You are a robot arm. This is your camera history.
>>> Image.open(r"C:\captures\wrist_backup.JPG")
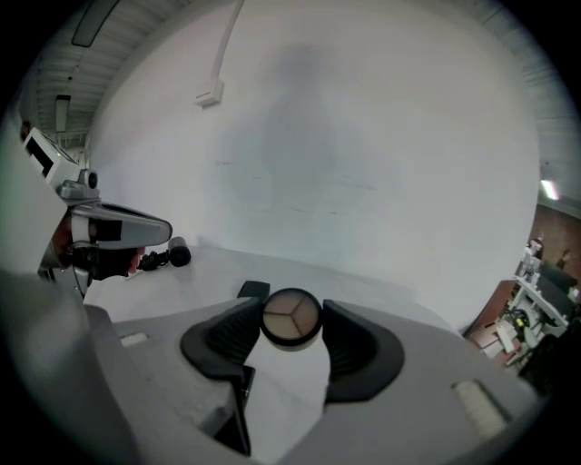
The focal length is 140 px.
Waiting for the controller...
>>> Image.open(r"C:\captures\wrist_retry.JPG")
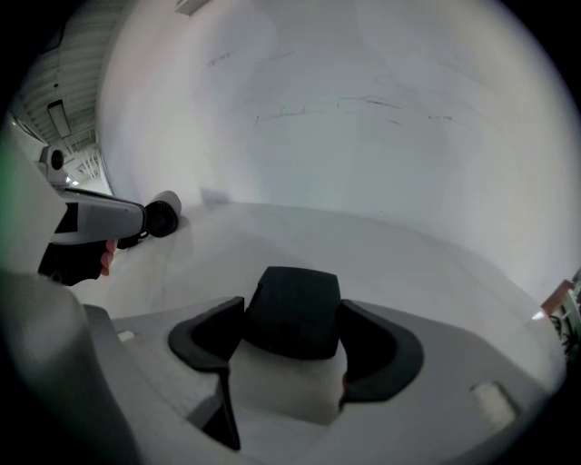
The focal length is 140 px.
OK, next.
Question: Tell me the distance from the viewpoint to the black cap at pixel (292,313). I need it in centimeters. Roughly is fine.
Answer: About 10 cm

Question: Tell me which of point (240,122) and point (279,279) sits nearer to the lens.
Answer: Point (279,279)

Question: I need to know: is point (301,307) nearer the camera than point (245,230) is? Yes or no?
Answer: Yes

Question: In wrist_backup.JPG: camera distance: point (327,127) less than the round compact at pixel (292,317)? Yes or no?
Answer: No

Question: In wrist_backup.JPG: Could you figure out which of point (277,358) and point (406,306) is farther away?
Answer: Point (406,306)

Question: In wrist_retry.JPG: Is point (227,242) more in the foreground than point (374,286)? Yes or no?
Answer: No

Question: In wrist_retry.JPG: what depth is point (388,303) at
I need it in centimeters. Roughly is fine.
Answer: About 10 cm

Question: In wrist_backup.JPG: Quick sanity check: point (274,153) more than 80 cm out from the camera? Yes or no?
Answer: No

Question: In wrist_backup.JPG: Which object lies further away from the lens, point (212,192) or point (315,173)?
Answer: Point (212,192)

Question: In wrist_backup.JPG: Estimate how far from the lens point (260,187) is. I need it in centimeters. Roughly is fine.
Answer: About 40 cm

